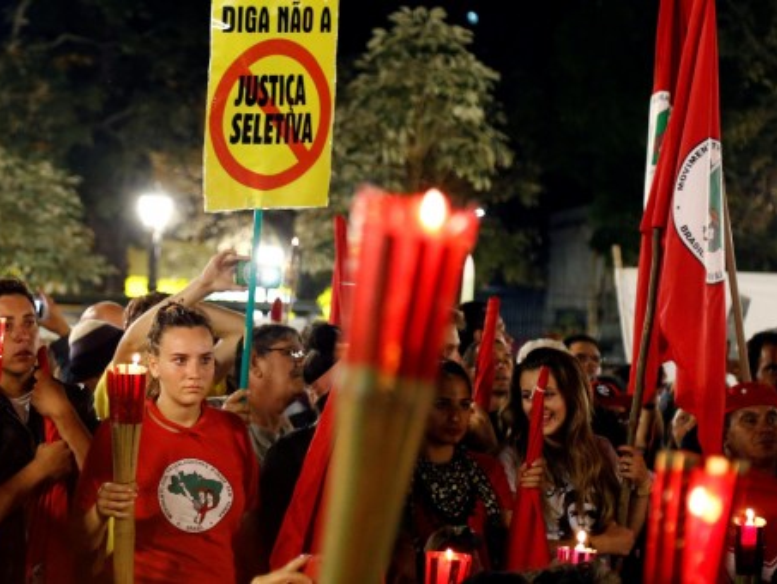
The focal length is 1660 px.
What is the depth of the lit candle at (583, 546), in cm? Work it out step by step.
Edge pixels: (583, 529), (583, 563)
Actual size ≈ 8.0 cm
Size in pixels = 563 - 529 = 34 px
Depth = focal length · actual size / size in pixels = 1660 · 8.0 / 34 = 390.6 cm
